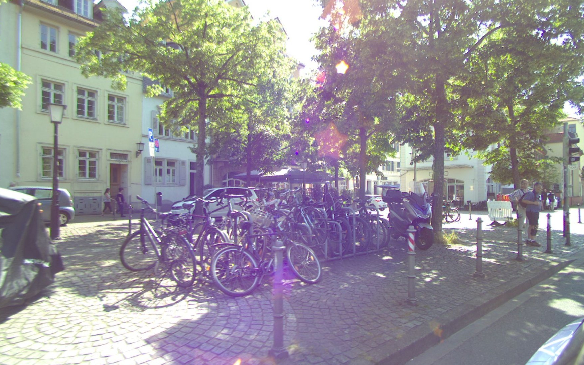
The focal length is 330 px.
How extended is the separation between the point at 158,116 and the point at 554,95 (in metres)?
14.5

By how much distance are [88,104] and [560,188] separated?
46145 millimetres

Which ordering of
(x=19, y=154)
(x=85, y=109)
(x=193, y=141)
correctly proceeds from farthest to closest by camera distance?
(x=193, y=141) → (x=85, y=109) → (x=19, y=154)

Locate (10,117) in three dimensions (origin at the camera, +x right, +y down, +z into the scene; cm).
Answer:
(-1418, -318, 1634)

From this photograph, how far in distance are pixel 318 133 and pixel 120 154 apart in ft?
47.1

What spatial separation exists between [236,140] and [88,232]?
37.9 ft

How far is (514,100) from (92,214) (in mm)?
22167

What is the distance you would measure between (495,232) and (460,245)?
4.30 m

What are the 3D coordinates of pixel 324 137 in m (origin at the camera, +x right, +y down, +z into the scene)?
(1.48, -1.96, 15.12)

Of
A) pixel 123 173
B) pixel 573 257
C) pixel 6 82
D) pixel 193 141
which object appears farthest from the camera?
pixel 193 141

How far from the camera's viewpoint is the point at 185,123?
11.7 meters

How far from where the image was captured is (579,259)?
719 centimetres

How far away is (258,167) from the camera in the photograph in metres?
21.0

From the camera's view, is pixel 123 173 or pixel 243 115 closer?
pixel 243 115

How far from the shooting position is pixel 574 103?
1179 centimetres

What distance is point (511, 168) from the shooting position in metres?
14.2

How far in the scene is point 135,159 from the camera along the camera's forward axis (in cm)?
2134

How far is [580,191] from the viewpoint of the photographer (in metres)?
44.8

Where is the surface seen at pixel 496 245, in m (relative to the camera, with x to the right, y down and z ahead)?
(4.93, 1.48, 8.12)

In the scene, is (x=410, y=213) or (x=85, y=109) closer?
(x=410, y=213)

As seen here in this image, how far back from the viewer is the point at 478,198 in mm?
32438

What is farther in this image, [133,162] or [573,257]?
[133,162]

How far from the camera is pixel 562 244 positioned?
29.3 ft
